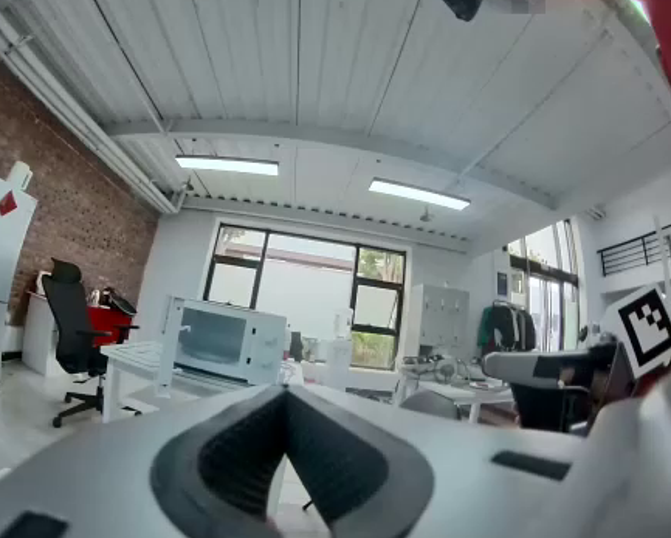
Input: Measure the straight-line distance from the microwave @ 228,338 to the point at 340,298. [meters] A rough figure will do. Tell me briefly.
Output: Around 3.3 meters.
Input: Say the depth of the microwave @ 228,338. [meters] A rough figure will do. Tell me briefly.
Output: It's roughly 0.7 meters from the lens.
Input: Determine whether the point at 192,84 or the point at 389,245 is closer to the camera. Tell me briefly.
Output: The point at 192,84 sits closer.
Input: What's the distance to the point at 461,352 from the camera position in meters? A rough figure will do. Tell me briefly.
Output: Around 3.5 meters.
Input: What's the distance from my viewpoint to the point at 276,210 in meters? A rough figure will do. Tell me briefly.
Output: Roughly 3.7 meters.
